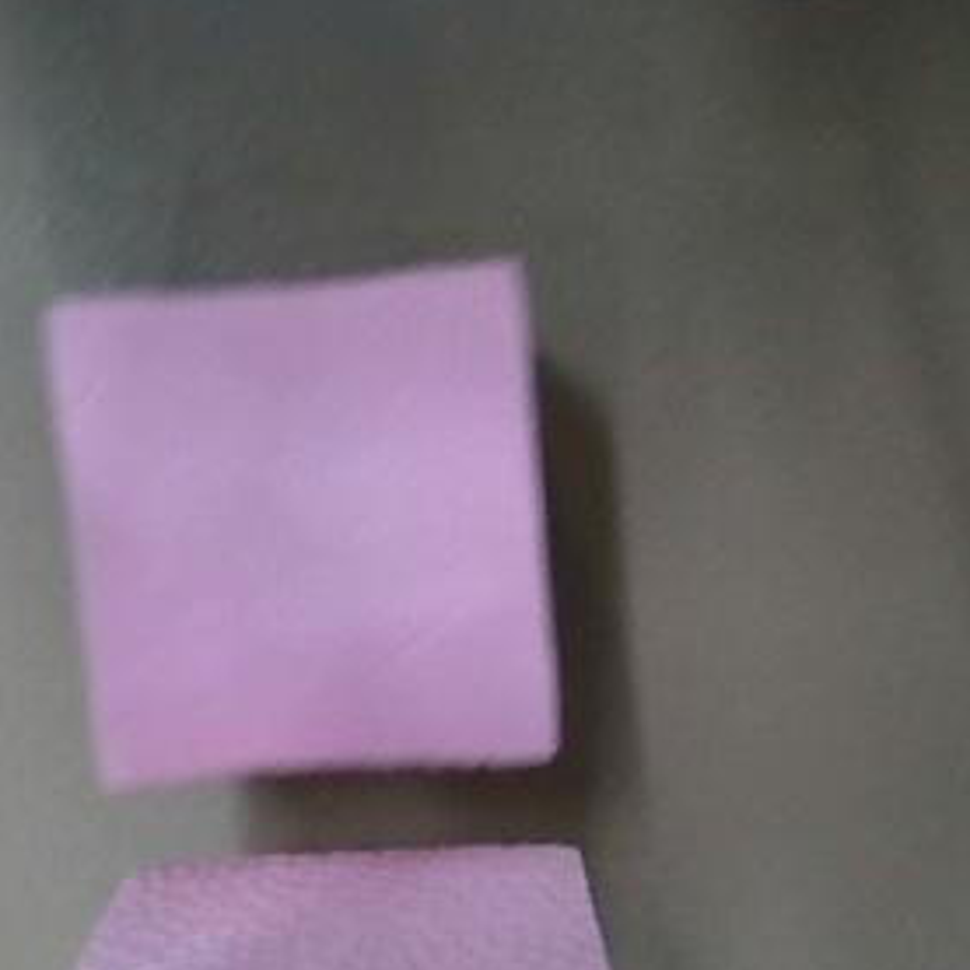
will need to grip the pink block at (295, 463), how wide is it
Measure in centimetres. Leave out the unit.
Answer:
5.9
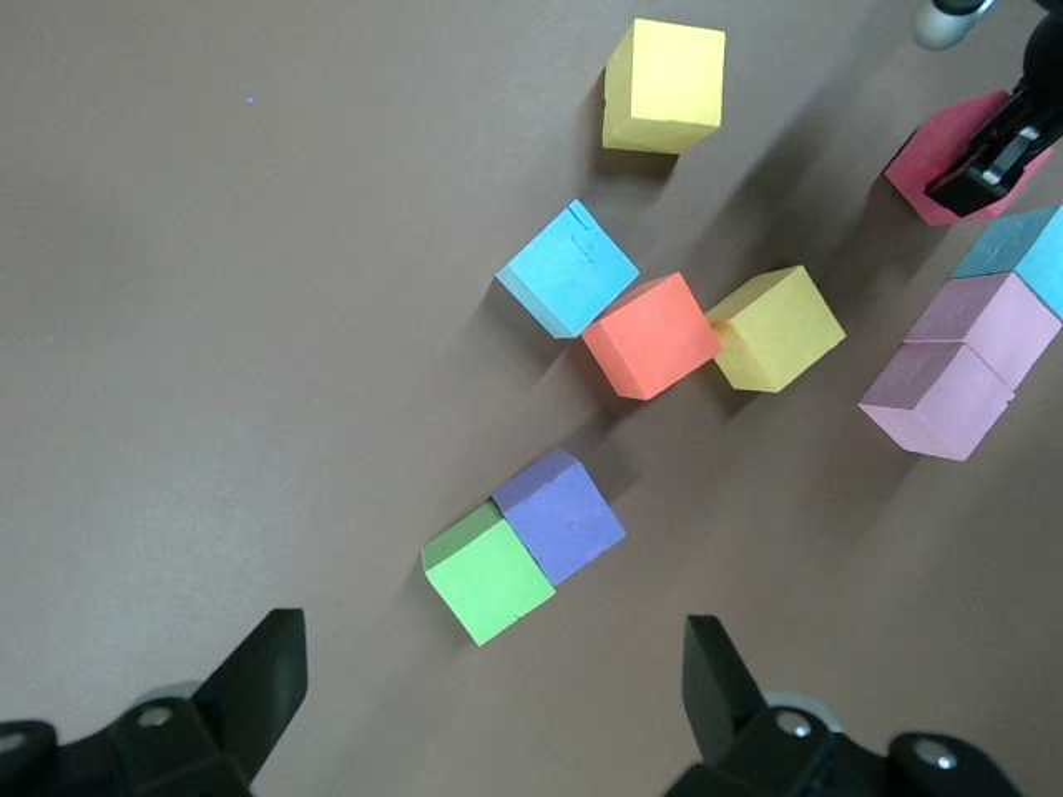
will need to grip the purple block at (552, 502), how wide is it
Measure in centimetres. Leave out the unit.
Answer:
5.7
